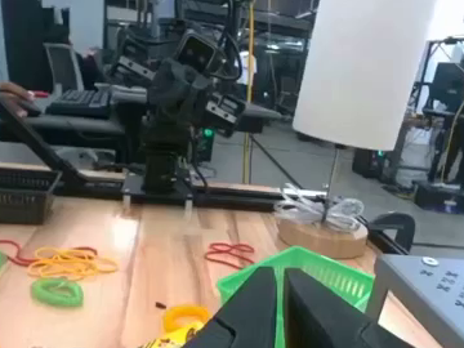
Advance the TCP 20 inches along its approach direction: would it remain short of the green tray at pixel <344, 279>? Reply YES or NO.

NO

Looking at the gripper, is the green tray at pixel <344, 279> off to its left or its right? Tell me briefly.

Pretty sure it's right.

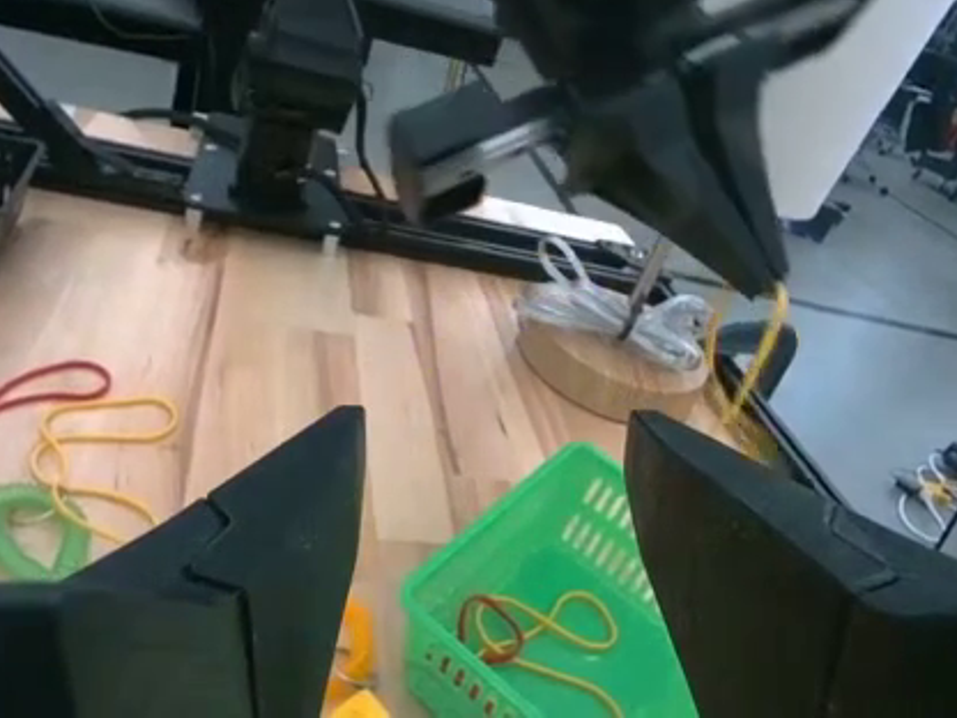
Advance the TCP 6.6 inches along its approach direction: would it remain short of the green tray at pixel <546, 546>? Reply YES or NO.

YES

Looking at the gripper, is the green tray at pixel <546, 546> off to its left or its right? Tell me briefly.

Pretty sure it's right.

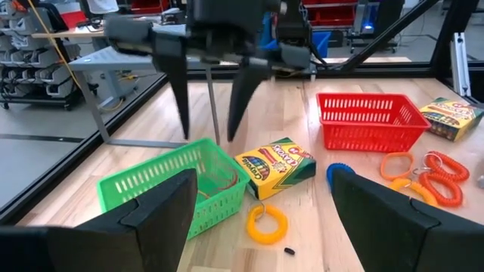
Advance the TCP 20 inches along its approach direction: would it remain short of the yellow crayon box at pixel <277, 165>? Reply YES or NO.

NO

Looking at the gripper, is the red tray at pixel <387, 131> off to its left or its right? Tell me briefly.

Pretty sure it's right.

